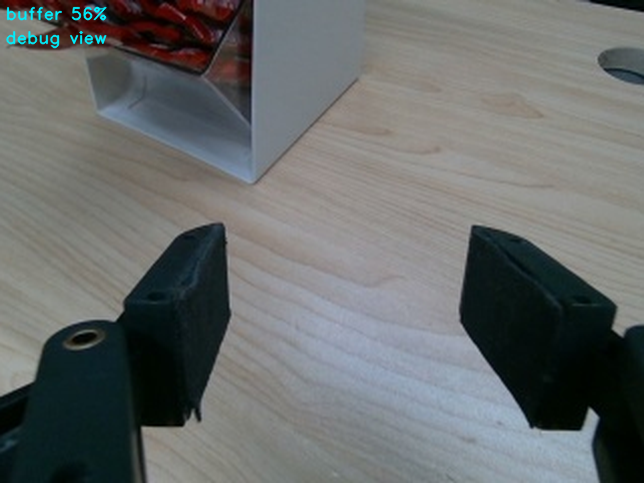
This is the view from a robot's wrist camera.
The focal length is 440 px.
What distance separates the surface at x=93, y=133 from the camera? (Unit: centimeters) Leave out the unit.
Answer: 28.4
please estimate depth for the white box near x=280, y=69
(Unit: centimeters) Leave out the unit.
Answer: 22.5
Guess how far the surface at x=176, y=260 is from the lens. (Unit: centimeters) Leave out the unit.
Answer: 8.6
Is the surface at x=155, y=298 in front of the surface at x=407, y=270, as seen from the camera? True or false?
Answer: True.
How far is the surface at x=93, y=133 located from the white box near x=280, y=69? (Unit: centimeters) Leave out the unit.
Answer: 14.4
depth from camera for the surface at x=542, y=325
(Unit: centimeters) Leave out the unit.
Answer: 7.7
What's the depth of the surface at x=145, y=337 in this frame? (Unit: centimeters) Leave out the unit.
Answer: 7.2
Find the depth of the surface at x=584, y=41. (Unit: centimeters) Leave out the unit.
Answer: 33.9
